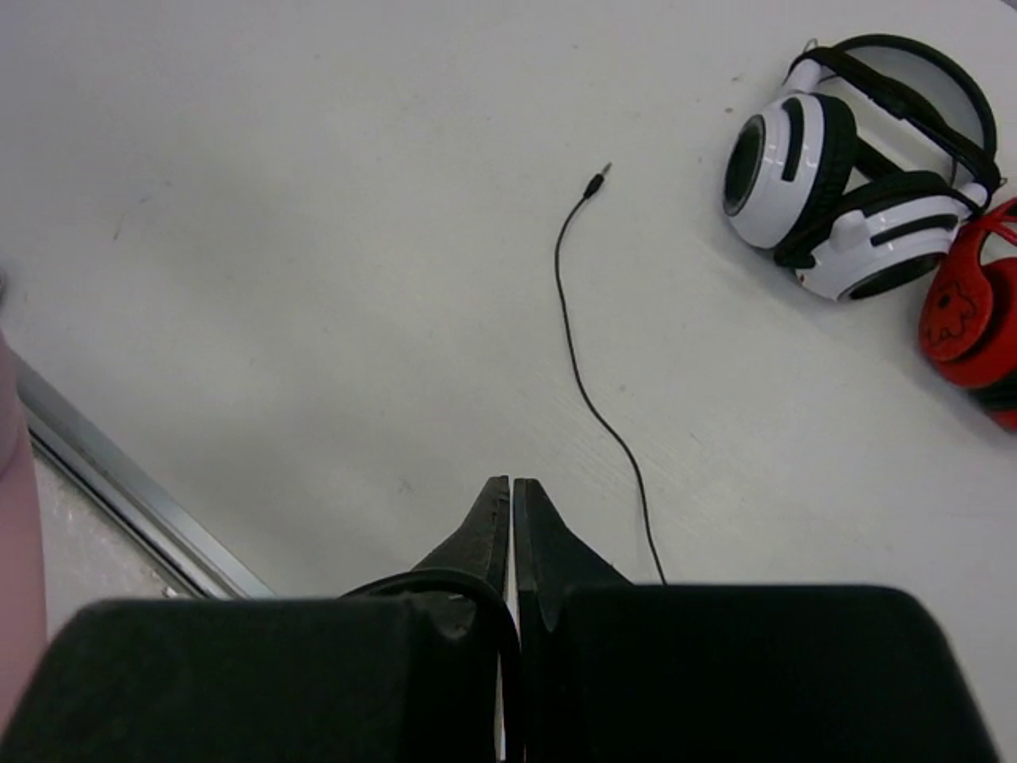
### check: width of the headphones at [852, 245] < 2.8 in?
no

### What depth does the camera see the headphones at [852, 245] at?
approx. 14.6 in

